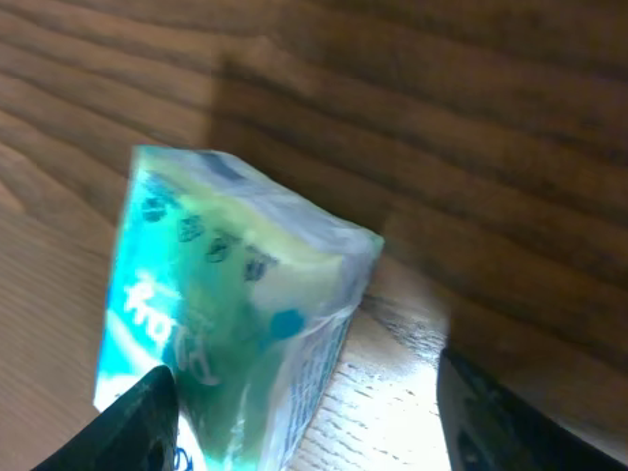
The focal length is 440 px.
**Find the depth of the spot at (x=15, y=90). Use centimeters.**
14.5 cm

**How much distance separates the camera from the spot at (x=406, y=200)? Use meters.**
0.096 m

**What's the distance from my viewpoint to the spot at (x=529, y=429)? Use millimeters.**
65 mm

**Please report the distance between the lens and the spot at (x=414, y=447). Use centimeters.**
10.5 cm

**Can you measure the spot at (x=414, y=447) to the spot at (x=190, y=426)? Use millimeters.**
53 mm

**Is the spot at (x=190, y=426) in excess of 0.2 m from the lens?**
no

